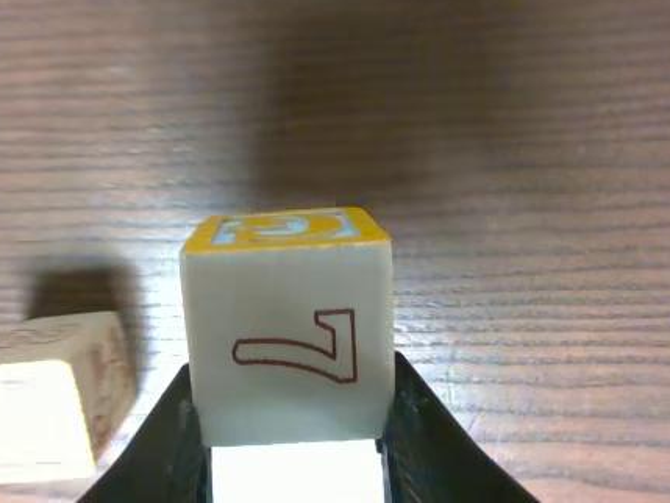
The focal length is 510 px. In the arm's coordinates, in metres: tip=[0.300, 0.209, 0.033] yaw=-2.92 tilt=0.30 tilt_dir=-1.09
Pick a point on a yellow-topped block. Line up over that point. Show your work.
Yellow-topped block: pixel (286, 316)
Where the gripper would land: (279, 405)
Offset right in the image ≈ 0.002 m
Offset up in the image ≈ 0.022 m
Image right, in the arm's axes = (cos(yaw), sin(yaw)) = (cos(-2.92), sin(-2.92)) = (-0.976, -0.220)
Image up, in the arm's axes = (-sin(yaw), cos(yaw)) = (0.220, -0.976)
Move = offset right · image right + offset up · image up = 0.002 · (-0.976, -0.220) + 0.022 · (0.220, -0.976) = (0.003, -0.022) m
New position = tip + move = (0.300, 0.209) + (0.003, -0.022) = (0.303, 0.187) m
Length of the move = √(0.003² + (-0.022)²) = 0.022 m
Lined up before moving (within 0.02 m)? 0.022 ≥ 0.02, so no
